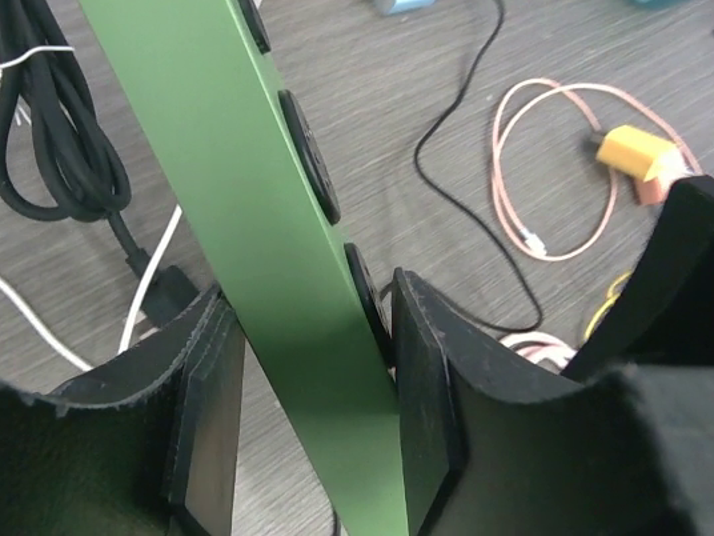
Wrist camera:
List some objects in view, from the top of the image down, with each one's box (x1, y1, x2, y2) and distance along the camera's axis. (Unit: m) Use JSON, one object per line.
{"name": "yellow block", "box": [597, 125, 683, 181], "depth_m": 0.407}
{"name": "white cable", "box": [117, 205, 182, 355], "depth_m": 0.267}
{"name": "white plastic object", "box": [521, 231, 547, 256], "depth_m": 0.402}

